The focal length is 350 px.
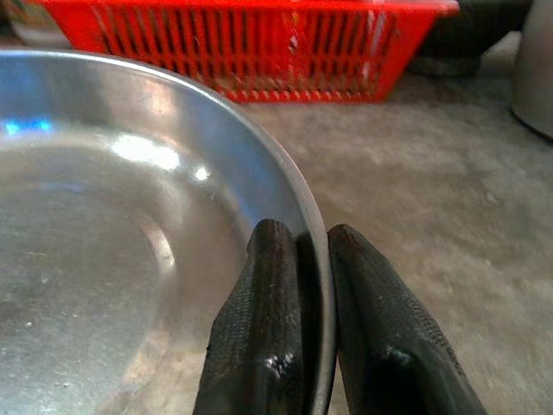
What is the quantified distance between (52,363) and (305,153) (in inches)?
7.48

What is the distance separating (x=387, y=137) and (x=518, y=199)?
9.9cm

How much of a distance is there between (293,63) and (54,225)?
0.229 m

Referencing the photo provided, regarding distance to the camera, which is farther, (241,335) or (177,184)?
(177,184)

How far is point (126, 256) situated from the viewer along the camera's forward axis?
0.423 ft

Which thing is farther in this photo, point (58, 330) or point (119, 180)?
point (119, 180)

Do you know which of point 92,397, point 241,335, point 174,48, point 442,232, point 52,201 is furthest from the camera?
point 174,48

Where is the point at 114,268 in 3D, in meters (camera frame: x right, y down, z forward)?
(-0.058, 0.022, 0.125)

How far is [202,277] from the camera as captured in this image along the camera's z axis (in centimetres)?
12.4

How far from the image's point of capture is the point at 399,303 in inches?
2.58

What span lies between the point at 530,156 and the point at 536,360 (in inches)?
7.37

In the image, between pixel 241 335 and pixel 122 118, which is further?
pixel 122 118

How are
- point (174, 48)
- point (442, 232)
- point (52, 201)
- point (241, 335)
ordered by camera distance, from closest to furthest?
point (241, 335) → point (52, 201) → point (442, 232) → point (174, 48)

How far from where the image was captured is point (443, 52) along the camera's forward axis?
38.6 centimetres

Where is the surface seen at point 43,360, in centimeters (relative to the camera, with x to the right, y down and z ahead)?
(-6.7, 4.5, 10.2)

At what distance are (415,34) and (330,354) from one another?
0.929ft

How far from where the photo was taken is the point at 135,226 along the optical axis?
0.139 metres

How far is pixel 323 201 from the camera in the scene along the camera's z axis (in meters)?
0.204

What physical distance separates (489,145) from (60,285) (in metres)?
0.294

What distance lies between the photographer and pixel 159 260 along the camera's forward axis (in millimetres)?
129

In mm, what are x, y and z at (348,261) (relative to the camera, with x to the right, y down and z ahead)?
(16, 13, 79)

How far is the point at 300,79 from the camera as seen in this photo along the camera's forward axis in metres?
0.309

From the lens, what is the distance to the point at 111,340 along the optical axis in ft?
0.353
